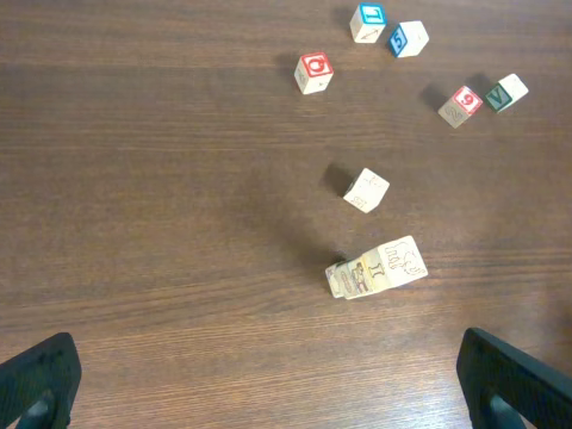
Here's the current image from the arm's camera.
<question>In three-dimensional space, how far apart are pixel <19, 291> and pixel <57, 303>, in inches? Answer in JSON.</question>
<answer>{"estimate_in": 1.3}</answer>
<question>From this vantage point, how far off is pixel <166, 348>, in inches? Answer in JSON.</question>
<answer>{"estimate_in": 13.2}</answer>
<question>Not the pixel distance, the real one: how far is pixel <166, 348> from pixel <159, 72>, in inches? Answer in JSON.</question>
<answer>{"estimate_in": 11.4}</answer>
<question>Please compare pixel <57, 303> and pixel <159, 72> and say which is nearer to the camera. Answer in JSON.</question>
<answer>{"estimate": "pixel <57, 303>"}</answer>
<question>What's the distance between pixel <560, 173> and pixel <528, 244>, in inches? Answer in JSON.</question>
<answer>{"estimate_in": 4.7}</answer>
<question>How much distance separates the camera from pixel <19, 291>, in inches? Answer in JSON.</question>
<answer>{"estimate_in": 12.8}</answer>
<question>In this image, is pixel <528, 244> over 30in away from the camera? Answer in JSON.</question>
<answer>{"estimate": false}</answer>
